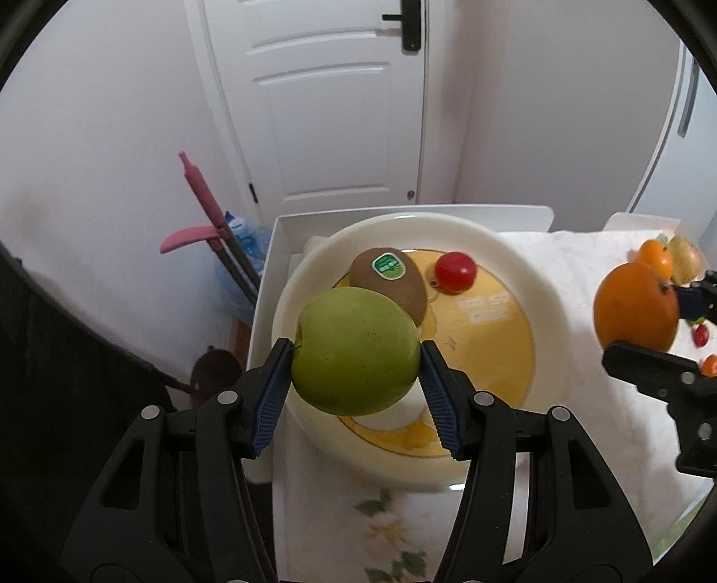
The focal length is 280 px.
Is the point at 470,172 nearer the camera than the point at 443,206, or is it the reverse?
the point at 443,206

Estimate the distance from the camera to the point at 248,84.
29.9 in or so.

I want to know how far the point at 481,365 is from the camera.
6.5 in.

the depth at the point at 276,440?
That's 5.7 in.

